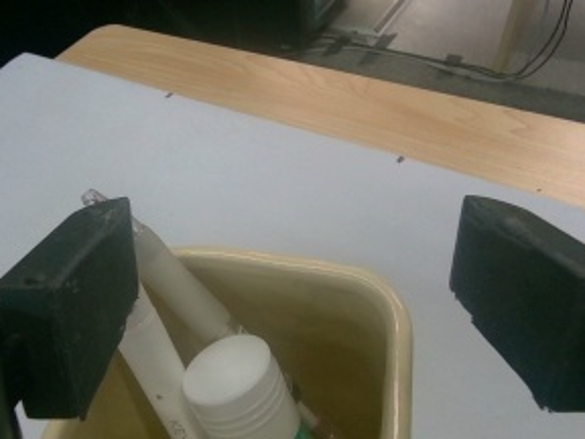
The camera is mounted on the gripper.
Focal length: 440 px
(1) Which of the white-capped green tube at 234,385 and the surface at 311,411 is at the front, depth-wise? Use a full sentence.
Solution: Between the white-capped green tube at 234,385 and the surface at 311,411, the one closer to the camera is the white-capped green tube at 234,385.
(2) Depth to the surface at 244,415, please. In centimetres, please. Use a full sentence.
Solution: The surface at 244,415 lies at roughly 11.0 cm from the camera.
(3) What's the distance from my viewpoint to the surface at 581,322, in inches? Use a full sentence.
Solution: The range from the camera to the surface at 581,322 is 2.8 in.
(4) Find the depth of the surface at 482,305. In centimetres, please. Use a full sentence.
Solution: In this image, the depth of the surface at 482,305 is roughly 9.1 cm.
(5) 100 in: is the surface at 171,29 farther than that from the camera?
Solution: no
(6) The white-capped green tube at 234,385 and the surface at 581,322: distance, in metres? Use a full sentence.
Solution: Measured point to point, the white-capped green tube at 234,385 and the surface at 581,322 are 0.076 m apart.
